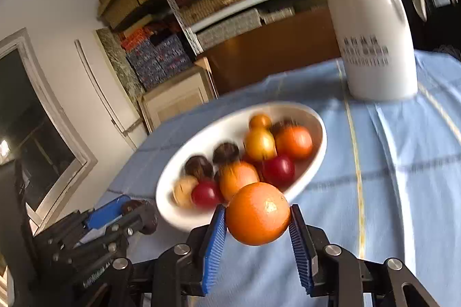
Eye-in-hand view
What gripper opening do I need for the orange fruit (m)? Round it. Just the number. 0.04
How far does the orange fruit at pixel (258, 213) sit from the bowl at pixel (202, 143) (m)? Round it. Just the number. 0.30
